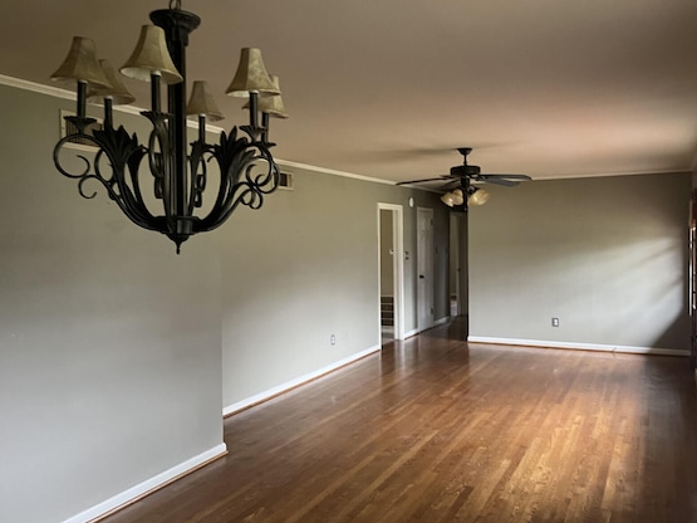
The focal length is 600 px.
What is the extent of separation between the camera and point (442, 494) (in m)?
3.48

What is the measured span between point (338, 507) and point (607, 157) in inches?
171

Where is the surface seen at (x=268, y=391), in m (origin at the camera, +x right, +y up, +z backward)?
(-0.75, -1.21, -5.62)

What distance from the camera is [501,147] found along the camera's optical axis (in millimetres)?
5058

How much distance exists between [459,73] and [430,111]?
79cm

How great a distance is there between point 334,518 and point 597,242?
5581 mm

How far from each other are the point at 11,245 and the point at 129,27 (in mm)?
1268

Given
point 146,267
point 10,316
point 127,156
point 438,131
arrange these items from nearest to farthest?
point 127,156
point 10,316
point 146,267
point 438,131

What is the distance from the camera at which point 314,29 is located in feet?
7.38

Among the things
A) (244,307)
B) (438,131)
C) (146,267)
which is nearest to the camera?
(146,267)

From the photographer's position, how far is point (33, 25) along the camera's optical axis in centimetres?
222

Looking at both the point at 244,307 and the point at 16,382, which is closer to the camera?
the point at 16,382

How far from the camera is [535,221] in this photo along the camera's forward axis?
7870mm

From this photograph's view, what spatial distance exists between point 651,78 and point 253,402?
158 inches

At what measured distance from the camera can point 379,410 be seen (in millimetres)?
5167

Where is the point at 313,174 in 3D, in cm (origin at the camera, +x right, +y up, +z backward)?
(-37, 91, -634)

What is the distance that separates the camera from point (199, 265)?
13.0 feet

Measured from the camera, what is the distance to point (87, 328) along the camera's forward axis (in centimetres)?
321

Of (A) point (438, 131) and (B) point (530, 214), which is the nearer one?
(A) point (438, 131)

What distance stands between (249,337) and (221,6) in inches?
145

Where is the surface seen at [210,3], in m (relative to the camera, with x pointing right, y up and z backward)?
(-0.46, 0.85, -2.01)

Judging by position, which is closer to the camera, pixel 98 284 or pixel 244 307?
pixel 98 284

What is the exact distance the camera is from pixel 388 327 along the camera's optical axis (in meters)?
9.38
